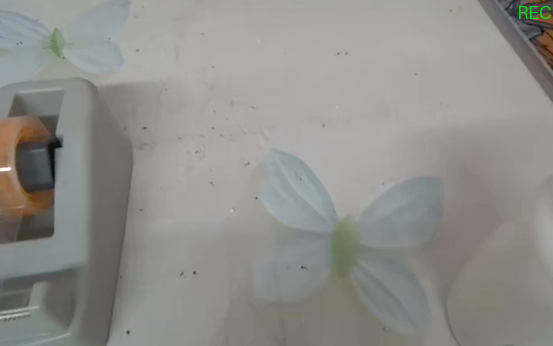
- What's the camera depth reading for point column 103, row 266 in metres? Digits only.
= 0.186
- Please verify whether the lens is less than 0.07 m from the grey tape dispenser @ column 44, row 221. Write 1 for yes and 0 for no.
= 0
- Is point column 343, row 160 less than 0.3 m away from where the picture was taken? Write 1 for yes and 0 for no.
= 1
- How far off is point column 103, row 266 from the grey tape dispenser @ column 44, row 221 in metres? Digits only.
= 0.030
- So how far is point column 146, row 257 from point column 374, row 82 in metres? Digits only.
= 0.178
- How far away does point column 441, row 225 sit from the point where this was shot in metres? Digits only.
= 0.219
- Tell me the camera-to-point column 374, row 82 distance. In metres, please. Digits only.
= 0.275
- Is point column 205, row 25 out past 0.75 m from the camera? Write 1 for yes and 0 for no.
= 0
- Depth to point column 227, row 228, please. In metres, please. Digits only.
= 0.214
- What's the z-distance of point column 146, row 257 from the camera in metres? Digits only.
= 0.205
